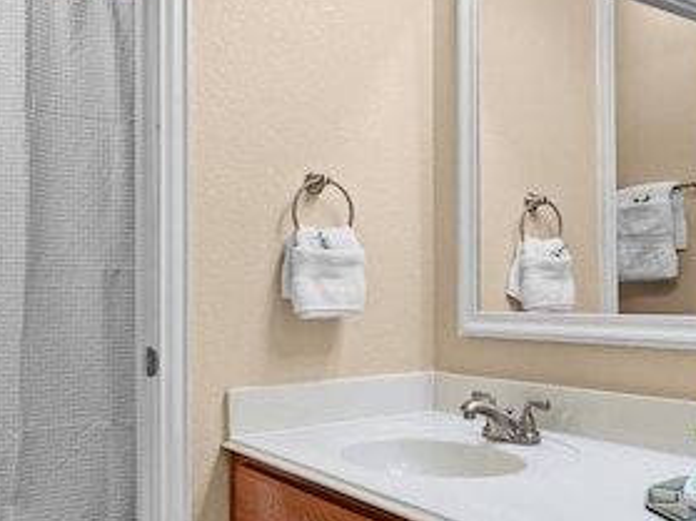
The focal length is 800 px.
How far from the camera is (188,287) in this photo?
164 cm

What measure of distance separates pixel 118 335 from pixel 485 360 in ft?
4.16

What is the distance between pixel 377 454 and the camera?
1604 millimetres

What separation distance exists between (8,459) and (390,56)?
61.9 inches

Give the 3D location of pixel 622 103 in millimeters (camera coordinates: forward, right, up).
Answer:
(1521, 537, 306)

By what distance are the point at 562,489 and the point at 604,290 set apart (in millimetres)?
536

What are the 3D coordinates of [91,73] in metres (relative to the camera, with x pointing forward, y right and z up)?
(2.57, -0.76, 0.56)

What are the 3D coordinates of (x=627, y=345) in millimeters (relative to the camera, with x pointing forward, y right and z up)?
(1457, 530, -161)

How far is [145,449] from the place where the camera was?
1.64m

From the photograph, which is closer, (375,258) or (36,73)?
(375,258)

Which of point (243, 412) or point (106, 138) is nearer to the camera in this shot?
point (243, 412)

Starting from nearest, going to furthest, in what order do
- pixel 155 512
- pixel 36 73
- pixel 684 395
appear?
pixel 684 395, pixel 155 512, pixel 36 73

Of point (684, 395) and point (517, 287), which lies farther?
point (517, 287)

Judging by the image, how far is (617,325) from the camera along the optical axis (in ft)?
4.87

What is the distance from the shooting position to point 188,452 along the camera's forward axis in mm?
1635

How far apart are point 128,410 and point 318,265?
3.74ft

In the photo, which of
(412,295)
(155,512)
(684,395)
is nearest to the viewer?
(684,395)

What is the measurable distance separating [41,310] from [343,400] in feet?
3.67

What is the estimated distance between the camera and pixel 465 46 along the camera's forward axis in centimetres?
187

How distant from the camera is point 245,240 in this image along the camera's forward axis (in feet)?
5.64

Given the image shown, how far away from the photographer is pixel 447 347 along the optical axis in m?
1.92

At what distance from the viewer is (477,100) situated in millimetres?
1845

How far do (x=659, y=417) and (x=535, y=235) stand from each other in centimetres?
51
